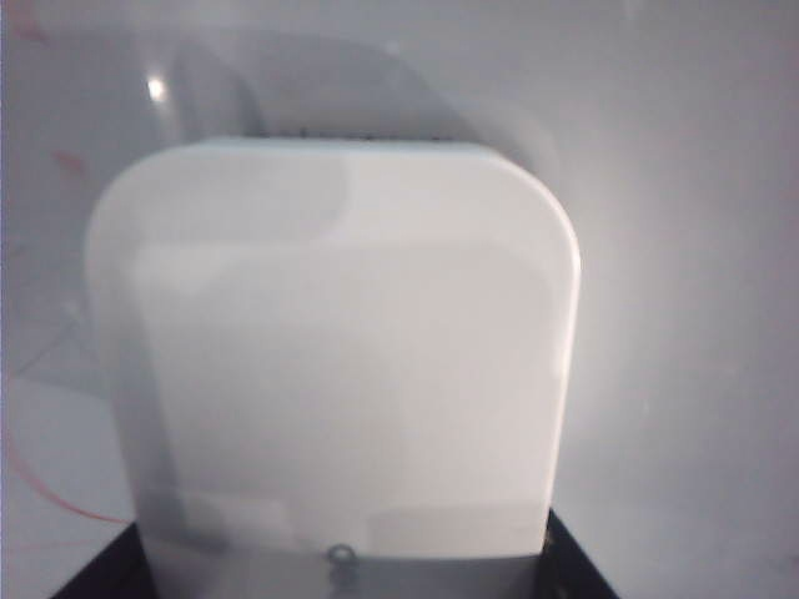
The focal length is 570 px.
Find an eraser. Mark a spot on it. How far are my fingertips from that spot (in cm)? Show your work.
Where the fingertips would meet: at (353, 518), depth ≈ 9.6 cm
Eraser: at (337, 348), depth ≈ 7.7 cm
Forward = object depth − fingertip depth = 7.7 − 9.6 = -1.9 cm
Right of the fingertips ≈ 0.0 cm
Down from the fingertips ≈ -3.0 cm
Distance = √(forward² + right² + down²) = √((-1.9)² + 0.0² + (-3.0)²) = 3.6 cm
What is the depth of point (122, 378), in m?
0.076
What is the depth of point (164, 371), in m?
0.077
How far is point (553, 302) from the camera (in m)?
0.077
